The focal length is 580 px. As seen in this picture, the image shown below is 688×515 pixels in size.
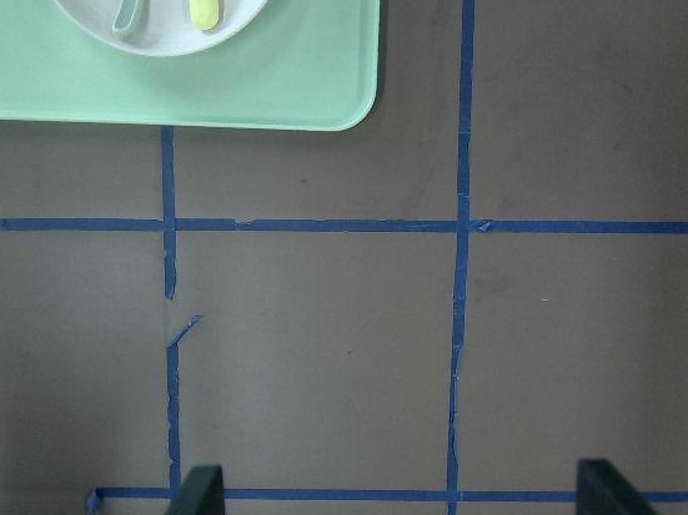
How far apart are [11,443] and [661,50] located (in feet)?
2.106

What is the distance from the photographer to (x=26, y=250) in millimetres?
489

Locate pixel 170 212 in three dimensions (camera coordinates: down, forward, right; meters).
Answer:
(-0.037, 0.485, -0.144)

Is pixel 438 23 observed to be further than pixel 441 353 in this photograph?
No

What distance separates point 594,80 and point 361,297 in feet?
0.853

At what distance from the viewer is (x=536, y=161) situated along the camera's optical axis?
47.6 cm

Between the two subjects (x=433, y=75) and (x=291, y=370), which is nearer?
(x=433, y=75)

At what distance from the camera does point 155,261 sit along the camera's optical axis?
49.0 centimetres

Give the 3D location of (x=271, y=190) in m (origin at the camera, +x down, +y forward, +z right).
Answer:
(-0.056, 0.482, -0.060)

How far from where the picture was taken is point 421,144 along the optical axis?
1.562 feet

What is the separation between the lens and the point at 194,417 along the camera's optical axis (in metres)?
0.506

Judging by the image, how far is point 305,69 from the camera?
1.538ft

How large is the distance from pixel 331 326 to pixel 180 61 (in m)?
0.249

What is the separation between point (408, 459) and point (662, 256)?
27.9cm

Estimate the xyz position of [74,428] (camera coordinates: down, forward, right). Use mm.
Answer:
(150, 508, -236)

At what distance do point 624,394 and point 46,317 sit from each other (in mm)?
503

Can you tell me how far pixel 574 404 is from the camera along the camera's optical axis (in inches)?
19.72

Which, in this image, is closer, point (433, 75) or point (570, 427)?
point (433, 75)

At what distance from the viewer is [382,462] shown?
1.670 feet

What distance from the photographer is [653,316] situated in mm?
491

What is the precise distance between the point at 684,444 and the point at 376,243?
327mm
